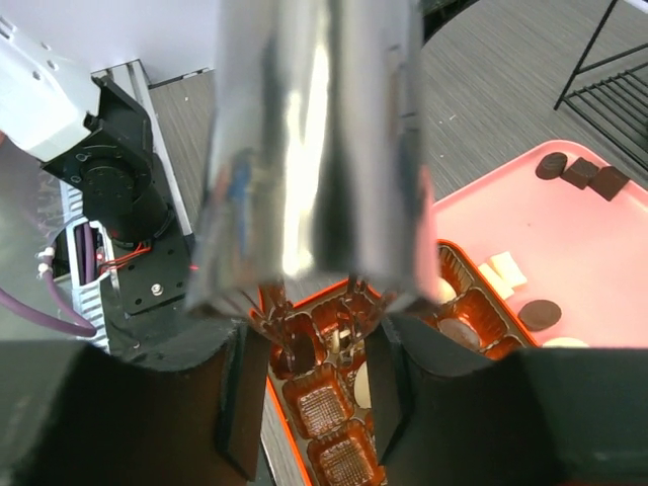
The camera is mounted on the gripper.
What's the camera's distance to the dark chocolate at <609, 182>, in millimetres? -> I'd say 392 mm.
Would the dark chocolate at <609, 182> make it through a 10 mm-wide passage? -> No
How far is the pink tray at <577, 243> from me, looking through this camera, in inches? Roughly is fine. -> Close to 15 in.
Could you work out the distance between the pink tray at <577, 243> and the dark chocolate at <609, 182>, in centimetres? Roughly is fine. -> 8 cm or so.
